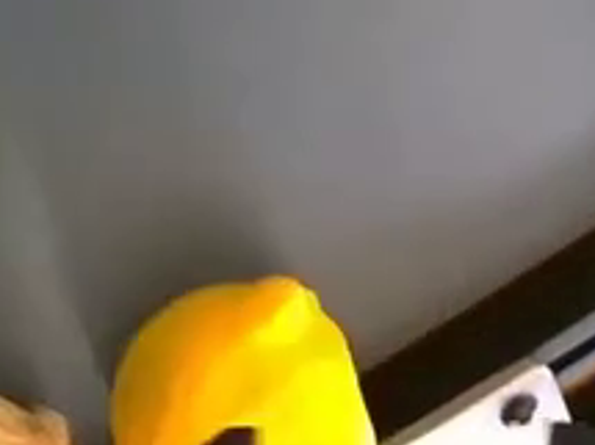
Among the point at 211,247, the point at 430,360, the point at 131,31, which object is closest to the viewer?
the point at 131,31

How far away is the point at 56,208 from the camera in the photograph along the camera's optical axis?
15.4 cm

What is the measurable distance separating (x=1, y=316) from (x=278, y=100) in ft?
0.205

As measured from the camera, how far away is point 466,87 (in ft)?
0.559

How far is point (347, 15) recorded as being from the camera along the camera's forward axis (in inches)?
6.04

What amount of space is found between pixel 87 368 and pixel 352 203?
6.1cm

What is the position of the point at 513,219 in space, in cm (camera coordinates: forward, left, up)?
(19.3, -4.6, 0.0)

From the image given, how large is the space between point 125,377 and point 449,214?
0.240ft

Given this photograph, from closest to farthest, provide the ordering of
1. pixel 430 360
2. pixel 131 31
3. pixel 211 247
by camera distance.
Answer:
pixel 131 31
pixel 211 247
pixel 430 360

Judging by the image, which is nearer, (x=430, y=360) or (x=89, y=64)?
(x=89, y=64)

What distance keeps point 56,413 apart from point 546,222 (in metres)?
0.111

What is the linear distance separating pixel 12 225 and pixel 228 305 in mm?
38

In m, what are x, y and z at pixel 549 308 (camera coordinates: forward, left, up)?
(0.199, -0.056, -0.019)

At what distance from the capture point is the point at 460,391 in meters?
0.196

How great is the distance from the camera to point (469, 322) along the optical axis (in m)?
0.203

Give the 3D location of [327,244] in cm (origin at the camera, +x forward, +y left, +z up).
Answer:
(17.9, -0.6, -0.5)

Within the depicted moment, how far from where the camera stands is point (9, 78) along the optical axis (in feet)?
0.457

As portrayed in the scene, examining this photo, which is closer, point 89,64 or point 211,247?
point 89,64

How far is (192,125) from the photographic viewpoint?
15.4 cm

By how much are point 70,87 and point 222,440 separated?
70 mm

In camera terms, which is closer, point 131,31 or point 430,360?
point 131,31

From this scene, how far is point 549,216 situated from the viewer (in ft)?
0.645

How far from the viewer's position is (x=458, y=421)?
0.194 metres
